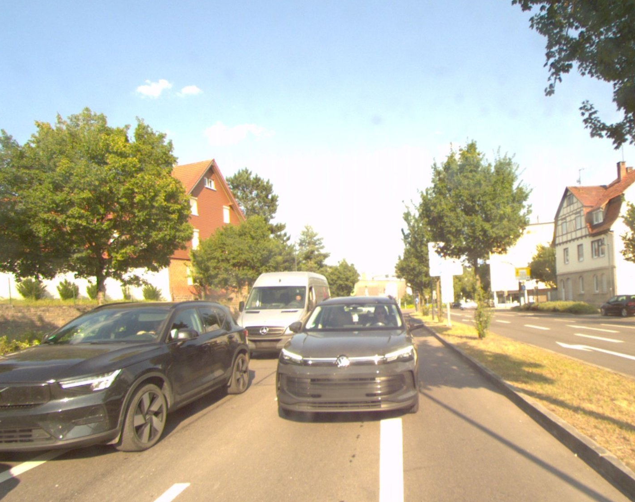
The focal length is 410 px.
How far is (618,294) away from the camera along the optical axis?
1131 inches

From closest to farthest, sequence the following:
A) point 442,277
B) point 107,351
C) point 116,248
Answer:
1. point 107,351
2. point 116,248
3. point 442,277

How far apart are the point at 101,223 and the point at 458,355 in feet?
47.7

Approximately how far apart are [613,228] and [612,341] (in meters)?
22.2

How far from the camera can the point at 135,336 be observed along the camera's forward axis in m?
6.61

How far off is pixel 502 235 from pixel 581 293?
30.1 m

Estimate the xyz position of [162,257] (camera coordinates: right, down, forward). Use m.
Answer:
(-6.69, 0.41, 19.92)

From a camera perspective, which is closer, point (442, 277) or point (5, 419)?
point (5, 419)

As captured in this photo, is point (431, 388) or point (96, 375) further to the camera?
point (431, 388)

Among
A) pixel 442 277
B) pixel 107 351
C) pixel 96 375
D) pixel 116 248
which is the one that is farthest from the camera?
pixel 442 277

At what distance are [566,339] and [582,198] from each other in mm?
27246

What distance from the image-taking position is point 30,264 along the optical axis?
15.4 meters

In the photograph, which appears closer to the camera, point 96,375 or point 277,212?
point 96,375

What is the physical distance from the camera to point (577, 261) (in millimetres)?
35506

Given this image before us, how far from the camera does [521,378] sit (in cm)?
686

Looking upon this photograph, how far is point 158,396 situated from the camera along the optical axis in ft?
16.1

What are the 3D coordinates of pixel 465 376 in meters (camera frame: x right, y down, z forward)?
(3.18, 2.65, 8.04)

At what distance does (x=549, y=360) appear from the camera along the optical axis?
8638 mm

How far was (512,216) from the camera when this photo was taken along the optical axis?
12300mm

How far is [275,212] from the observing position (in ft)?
153

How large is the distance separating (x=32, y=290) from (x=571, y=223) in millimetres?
41812

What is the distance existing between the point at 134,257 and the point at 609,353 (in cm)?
1724

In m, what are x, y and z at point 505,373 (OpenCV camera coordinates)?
(3.77, 2.41, 7.42)
